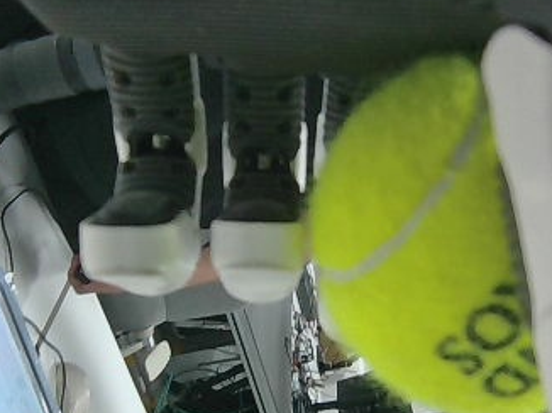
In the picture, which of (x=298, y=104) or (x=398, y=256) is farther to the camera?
(x=298, y=104)

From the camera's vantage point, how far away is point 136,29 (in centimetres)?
10.0

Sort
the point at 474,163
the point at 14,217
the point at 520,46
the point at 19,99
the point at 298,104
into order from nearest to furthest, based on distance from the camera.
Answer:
the point at 520,46 < the point at 474,163 < the point at 298,104 < the point at 19,99 < the point at 14,217

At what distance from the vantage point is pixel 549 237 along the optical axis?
7.9 centimetres

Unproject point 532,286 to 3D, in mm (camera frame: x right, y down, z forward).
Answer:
(28, 9, 84)

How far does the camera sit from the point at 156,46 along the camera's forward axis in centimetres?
10.3

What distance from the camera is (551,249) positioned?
79 mm

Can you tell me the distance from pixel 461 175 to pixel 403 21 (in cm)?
2.0

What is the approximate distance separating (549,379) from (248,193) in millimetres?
97

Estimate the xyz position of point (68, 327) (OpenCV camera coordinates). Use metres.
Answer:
(-0.308, 0.180, 1.151)

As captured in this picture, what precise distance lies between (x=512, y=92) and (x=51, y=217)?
1.146m

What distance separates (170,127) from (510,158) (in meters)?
0.096

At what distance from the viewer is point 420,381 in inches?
4.66

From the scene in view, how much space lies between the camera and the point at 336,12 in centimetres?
9.3

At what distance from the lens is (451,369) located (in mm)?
114

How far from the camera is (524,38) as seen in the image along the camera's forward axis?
0.076 m

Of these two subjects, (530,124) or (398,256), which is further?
(398,256)

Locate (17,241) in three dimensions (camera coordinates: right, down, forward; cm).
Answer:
(-34.4, 4.7, 104.1)

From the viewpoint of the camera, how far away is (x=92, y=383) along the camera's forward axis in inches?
46.89

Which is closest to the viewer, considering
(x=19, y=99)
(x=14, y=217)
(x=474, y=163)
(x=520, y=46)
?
(x=520, y=46)

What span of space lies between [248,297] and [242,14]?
8.8 cm

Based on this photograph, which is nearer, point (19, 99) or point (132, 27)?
point (132, 27)
